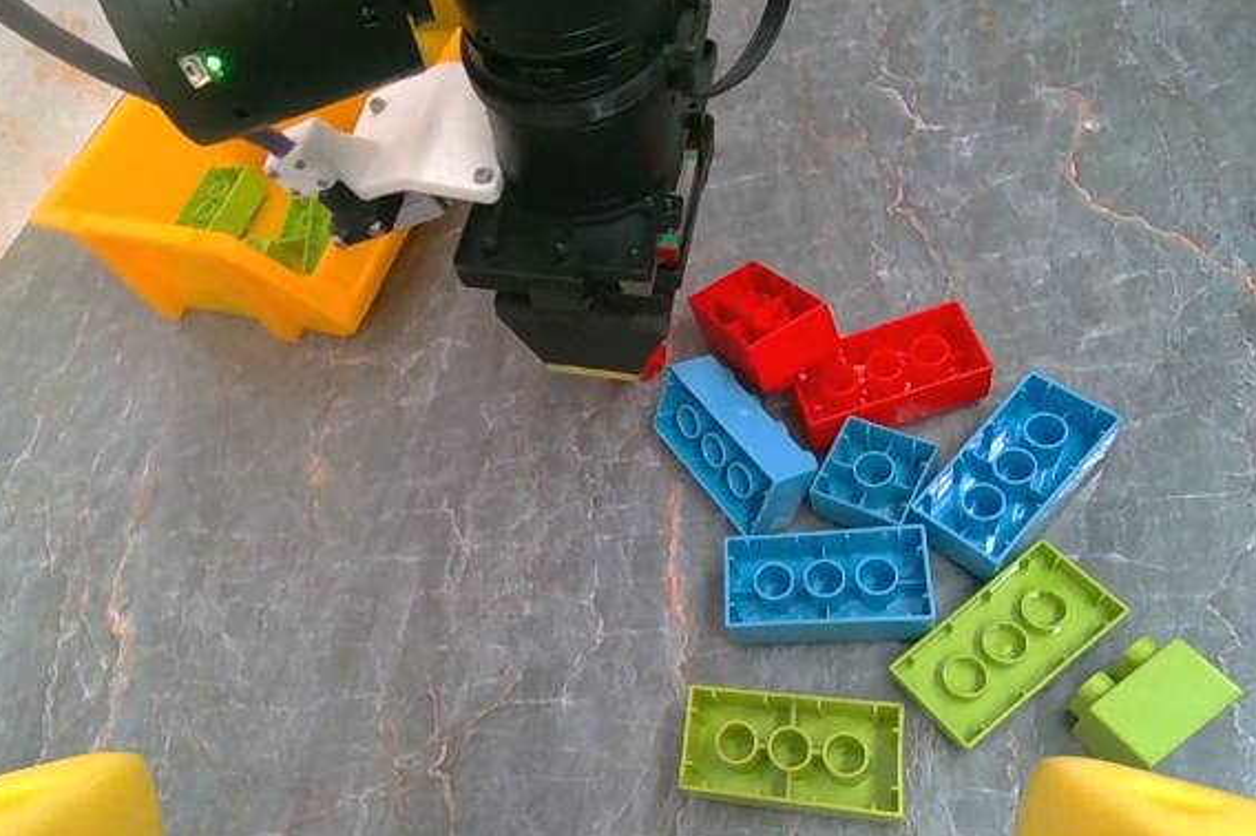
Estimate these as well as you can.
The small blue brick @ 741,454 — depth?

0.307 m.

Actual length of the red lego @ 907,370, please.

0.064 m.

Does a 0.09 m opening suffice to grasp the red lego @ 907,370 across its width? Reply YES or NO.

YES.

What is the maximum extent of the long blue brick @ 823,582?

0.064 m.

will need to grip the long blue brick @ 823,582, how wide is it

0.035 m.

